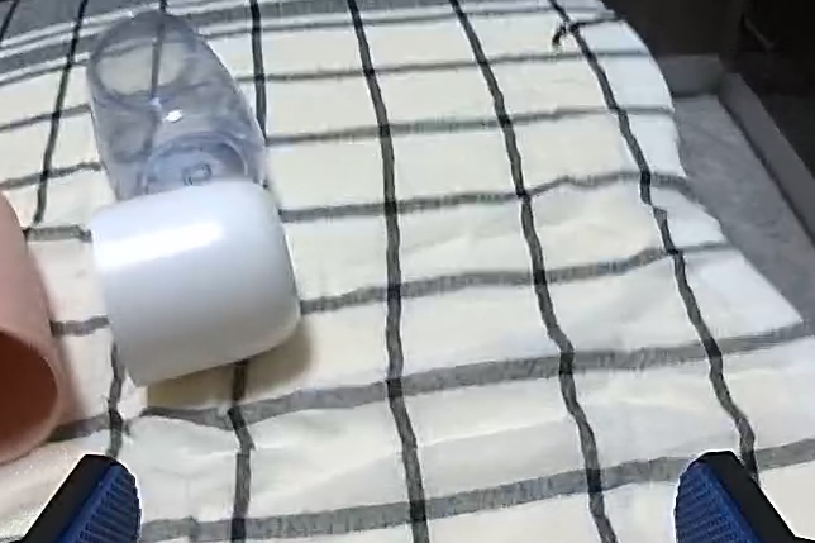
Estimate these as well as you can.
- Would shoving the white cup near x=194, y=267 leftward bring it closer to the middle of the picture?
- No.
- After a top-bottom mirror of this image, would the white cup sit in the right or left half?
- Left.
